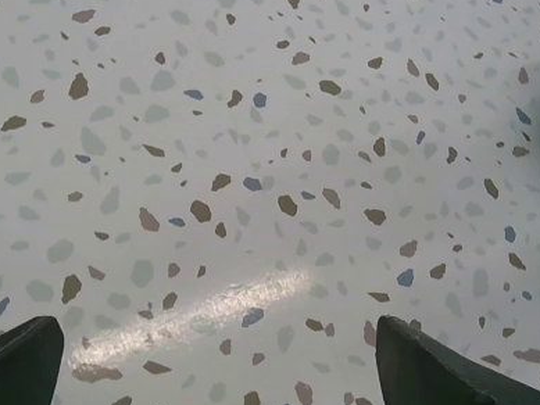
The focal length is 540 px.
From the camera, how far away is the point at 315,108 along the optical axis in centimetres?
48.5

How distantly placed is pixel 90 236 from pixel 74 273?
30mm

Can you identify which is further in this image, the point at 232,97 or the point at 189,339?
the point at 232,97

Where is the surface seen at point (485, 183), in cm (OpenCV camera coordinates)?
(19.8, -1.7, 50.8)

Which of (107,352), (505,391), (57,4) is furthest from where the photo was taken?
(57,4)

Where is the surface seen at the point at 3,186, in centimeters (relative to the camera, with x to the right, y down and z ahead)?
(-18.8, -1.1, 37.4)

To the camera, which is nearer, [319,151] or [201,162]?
[201,162]

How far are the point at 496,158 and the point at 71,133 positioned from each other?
38.4 centimetres

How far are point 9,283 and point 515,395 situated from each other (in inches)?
13.23

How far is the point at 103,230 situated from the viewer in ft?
1.253

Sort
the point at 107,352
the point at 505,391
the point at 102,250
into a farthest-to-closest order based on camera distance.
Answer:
the point at 102,250, the point at 107,352, the point at 505,391

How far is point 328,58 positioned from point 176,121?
164 mm

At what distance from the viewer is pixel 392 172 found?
1.579 ft

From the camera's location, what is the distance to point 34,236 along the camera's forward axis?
36.6cm

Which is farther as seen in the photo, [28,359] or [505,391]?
[28,359]

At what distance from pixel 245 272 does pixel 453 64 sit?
0.320 meters

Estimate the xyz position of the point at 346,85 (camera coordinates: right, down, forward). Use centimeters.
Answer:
(6.9, -10.7, 50.7)

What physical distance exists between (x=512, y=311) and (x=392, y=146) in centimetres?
17.5

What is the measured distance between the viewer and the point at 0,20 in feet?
1.404

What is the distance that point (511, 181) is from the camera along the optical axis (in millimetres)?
519

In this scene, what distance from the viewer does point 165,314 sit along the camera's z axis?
0.371 metres

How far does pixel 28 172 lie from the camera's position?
383 millimetres

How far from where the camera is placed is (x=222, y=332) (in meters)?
0.378
